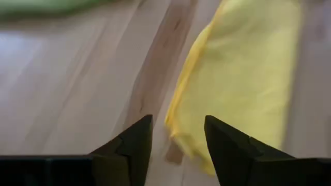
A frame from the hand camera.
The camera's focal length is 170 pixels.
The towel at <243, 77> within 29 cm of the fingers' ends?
yes
